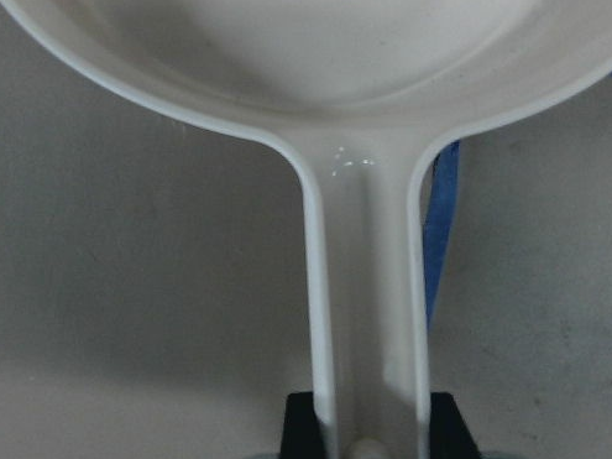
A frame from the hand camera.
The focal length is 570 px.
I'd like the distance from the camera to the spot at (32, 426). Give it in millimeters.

I'd estimate 214 millimeters.

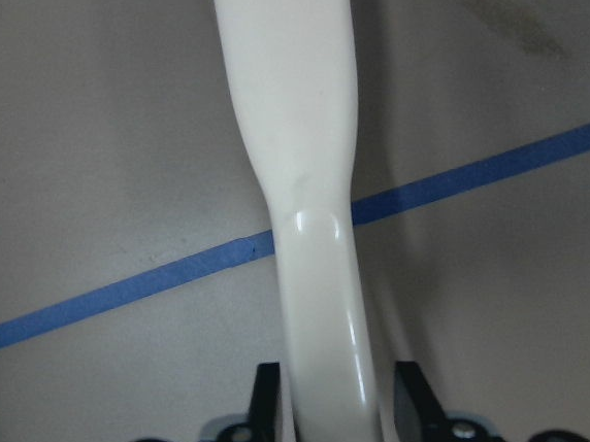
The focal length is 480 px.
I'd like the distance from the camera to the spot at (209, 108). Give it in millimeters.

I'd estimate 190 millimeters.

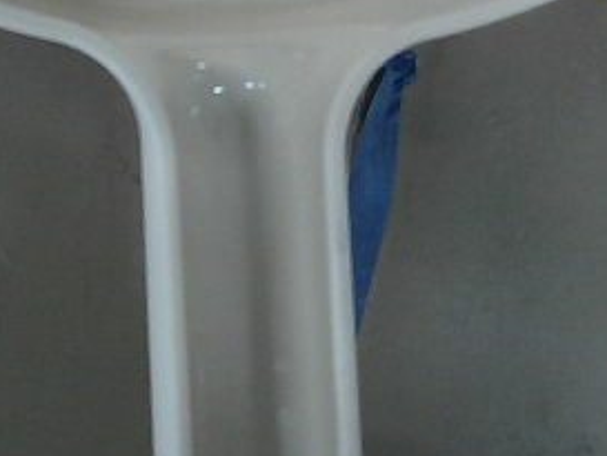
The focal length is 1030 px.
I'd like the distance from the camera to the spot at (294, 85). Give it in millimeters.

I'd estimate 153 millimeters.

